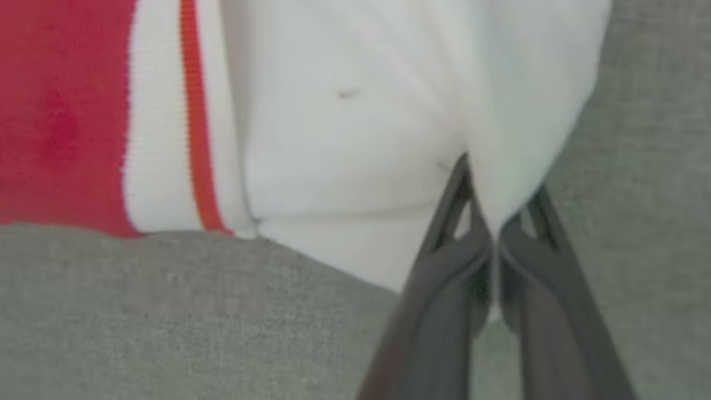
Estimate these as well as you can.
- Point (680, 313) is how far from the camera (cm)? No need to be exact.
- 13 cm.
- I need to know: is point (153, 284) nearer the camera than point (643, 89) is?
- Nope.
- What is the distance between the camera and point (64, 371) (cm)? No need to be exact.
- 17 cm.
